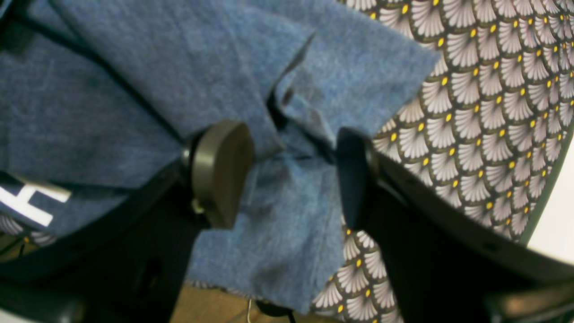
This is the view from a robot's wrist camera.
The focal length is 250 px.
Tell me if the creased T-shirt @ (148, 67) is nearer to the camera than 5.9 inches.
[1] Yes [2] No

[1] Yes

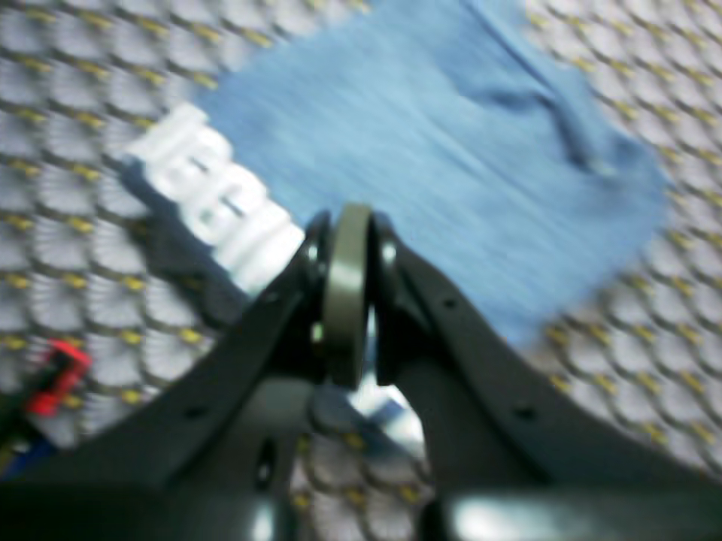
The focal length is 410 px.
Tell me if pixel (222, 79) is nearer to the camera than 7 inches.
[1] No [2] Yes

[1] No

